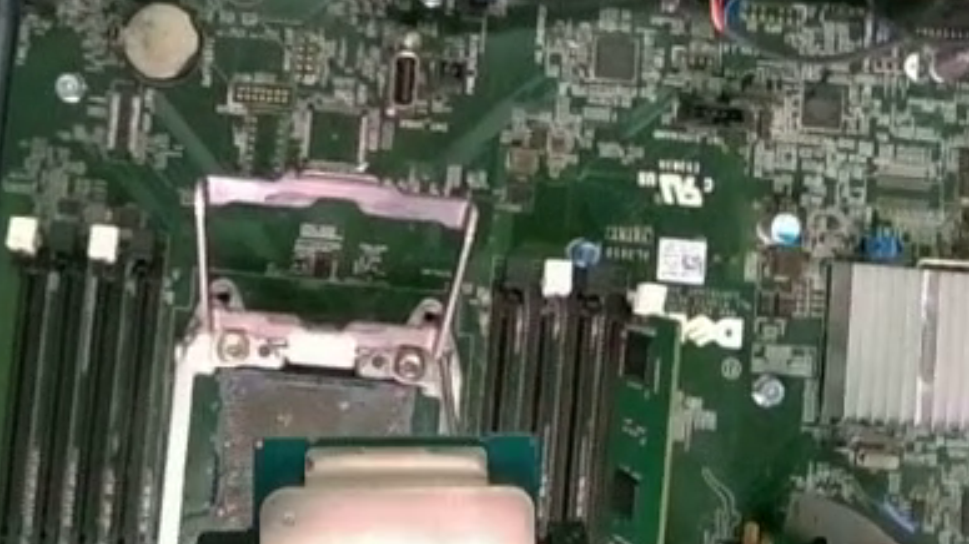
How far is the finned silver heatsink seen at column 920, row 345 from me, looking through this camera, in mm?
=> 256 mm
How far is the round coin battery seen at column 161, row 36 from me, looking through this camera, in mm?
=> 262 mm
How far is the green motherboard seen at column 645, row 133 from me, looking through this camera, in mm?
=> 269 mm
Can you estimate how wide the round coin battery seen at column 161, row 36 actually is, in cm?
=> 2.2 cm
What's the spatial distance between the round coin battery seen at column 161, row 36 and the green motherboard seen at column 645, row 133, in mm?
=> 133 mm
